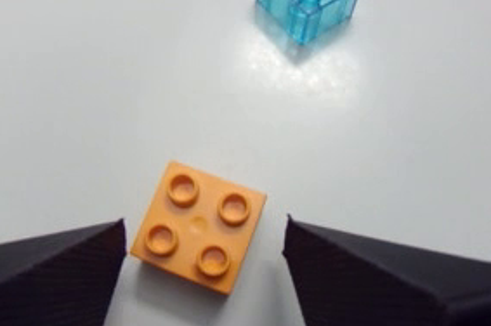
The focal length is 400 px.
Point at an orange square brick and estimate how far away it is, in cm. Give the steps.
Pixel: (198, 226)
Edge pixels: (148, 208), (248, 246)
Span in the image = √((248 − 148)² + (246 − 208)²) = 107 px
True span ≈ 3.1 cm
Distance = focal length × true span / span in the image = 400 × 3.1 / 107 = 11.6 cm
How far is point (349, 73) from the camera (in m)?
0.150
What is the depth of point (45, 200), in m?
0.136
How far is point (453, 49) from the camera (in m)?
0.152
